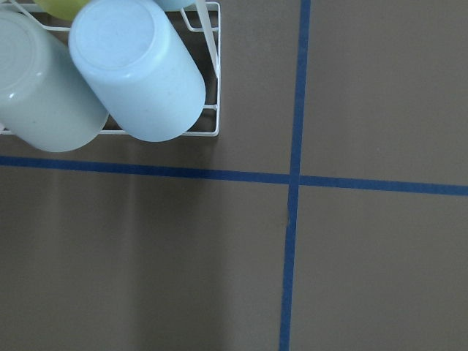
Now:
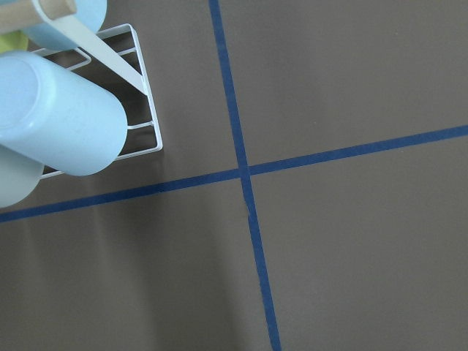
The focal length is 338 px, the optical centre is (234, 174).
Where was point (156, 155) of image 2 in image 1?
[210, 140]
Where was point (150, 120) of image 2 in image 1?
[214, 103]
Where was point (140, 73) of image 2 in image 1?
[217, 54]
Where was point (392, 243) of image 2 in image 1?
[424, 288]
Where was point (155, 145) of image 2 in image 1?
[212, 130]
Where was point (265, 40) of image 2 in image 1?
[347, 55]
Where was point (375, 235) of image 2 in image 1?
[409, 276]
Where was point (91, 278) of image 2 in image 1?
[110, 248]
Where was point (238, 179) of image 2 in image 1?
[286, 185]
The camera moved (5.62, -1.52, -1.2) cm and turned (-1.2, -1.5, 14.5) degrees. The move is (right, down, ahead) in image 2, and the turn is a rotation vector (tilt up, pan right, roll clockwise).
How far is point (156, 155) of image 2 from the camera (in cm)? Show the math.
In image 1: (210, 140)
Lens distortion: small
With the camera's turn undone = (210, 140) rotated by (1.2, 1.5, -14.5) degrees = (210, 139)
Shift in x = 210 - 156 = 54 px
Pixels from centre = 210 - 234 = -24 px
Depth = (focal length * move right - pixels from centre * move ahead) / shift = (338 * 5.62 - (-24) * (-1.2)) / 54 = (1899.56 - 28.8) / 54 = 1870.76 / 54 = 34.6 cm
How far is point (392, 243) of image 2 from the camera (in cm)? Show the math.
In image 1: (424, 288)
Lens distortion: small
With the camera's turn undone = (424, 288) rotated by (1.2, 1.5, -14.5) degrees = (457, 229)
Shift in x = 457 - 392 = 65 px
Pixels from centre = 457 - 234 = 223 px
Depth = (focal length * move right - pixels from centre * move ahead) / shift = (338 * 5.62 - 223 * (-1.2)) / 65 = (1899.56 - (-267.6)) / 65 = 2167.16 / 65 = 33.3 cm
